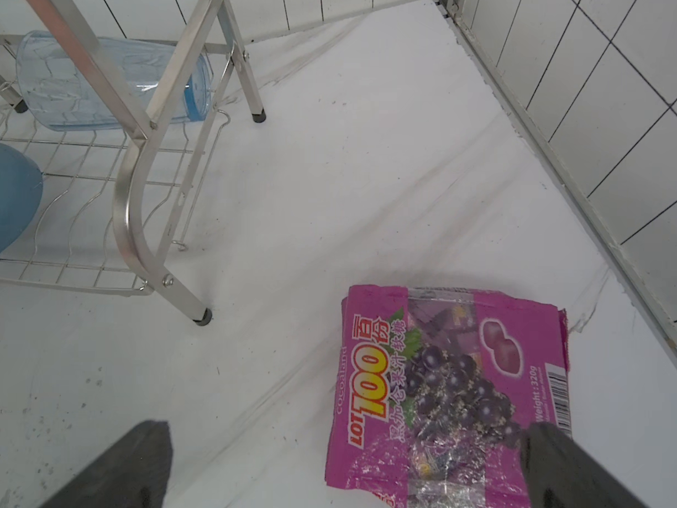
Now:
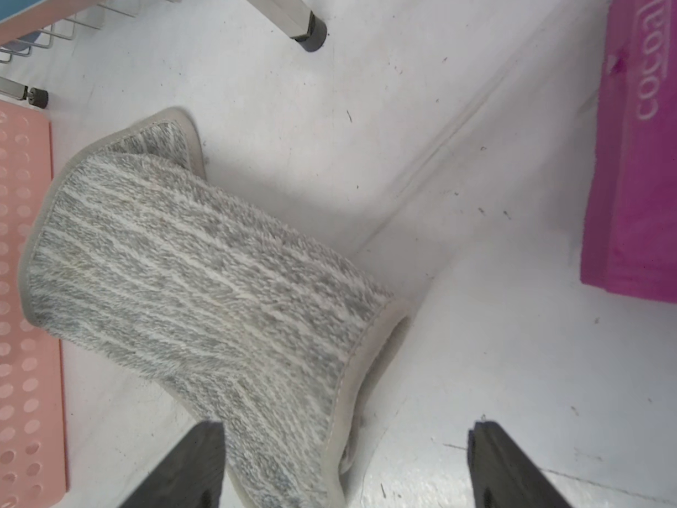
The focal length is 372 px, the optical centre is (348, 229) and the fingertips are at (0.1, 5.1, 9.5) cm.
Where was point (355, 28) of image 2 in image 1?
[229, 320]
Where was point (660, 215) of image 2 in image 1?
[342, 451]
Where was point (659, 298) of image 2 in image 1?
[340, 486]
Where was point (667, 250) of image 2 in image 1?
[342, 466]
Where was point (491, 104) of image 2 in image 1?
[293, 380]
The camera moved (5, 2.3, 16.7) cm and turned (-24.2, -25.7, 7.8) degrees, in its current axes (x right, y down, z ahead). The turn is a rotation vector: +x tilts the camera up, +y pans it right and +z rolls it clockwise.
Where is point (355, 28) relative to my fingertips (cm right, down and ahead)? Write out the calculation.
Match in image 1: (229, 320)
Lens distortion: small, but non-square pixels can throw off triangulation
Estimated depth ≈ 18.6 cm
Right of the camera ≈ 0.4 cm
Down from the camera ≈ -9.4 cm
Offset = (right, down, depth) - fingertips = (0.4, -9.4, 18.6) - (0.1, 5.1, 9.5) = (0.3, -14.5, 9.1) cm
Between the fingers? no
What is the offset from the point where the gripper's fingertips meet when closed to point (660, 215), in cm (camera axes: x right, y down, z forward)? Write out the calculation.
Match in image 1: (342, 451)
Lens distortion: small
Corrected for the turn = (342, 451) rotated by (24.2, 25.7, -7.8) degrees = (529, 270)
Disparity in x = 529 - 660 = -131 px
Pixels from centre = 529 - 348 = 181 px
Depth = (focal length · move right - pixels from centre · move ahead) / disparity = (372 · 5 - 181 · 16.7) / (-131) = (1860 - 3022.7) / (-131) = -1162.7 / (-131) = 8.9 cm
Right of the camera = (x - centre x) · depth / focal length = (660 - 348) · 8.9 / 372 = 7.5 cm
Down from the camera = (y - centre y) · depth / focal length = (215 - 229) · 8.9 / 372 = -0.3 cm
Offset = (right, down, depth) - fingertips = (7.5, -0.3, 8.9) - (0.1, 5.1, 9.5) = (7.4, -5.4, -0.6) cm
Between the fingers? no
